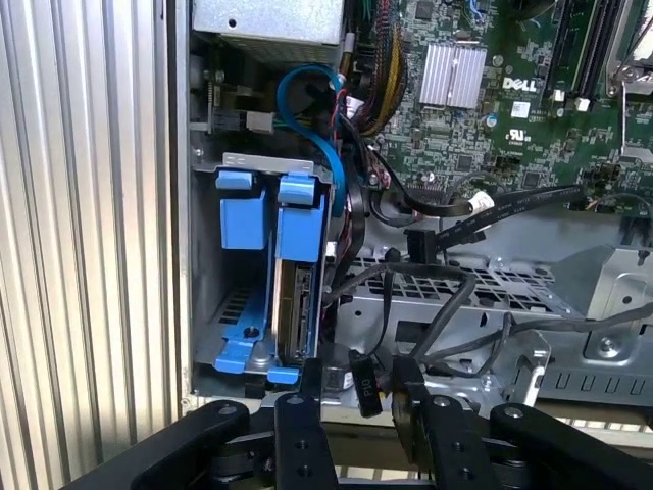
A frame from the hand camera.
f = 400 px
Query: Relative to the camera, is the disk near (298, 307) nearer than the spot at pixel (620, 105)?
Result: Yes
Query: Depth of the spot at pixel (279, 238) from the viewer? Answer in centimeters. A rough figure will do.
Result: 20
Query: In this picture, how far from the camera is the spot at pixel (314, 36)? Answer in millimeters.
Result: 168
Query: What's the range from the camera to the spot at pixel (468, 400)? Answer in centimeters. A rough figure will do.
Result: 26
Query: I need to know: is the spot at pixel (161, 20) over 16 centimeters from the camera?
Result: Yes
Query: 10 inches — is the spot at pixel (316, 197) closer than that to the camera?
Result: Yes
